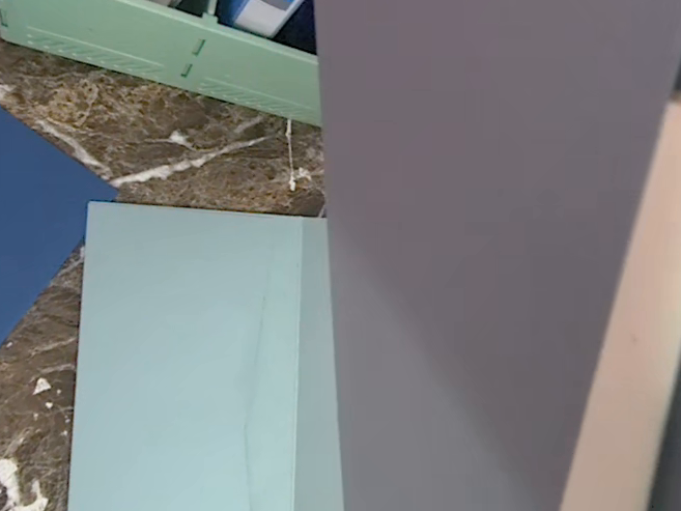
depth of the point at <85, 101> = 38.7 centimetres
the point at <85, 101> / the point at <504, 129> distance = 32.7 centimetres
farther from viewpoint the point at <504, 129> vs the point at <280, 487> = The point at <280, 487>
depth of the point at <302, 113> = 40.5 centimetres
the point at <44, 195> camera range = 37.7 centimetres
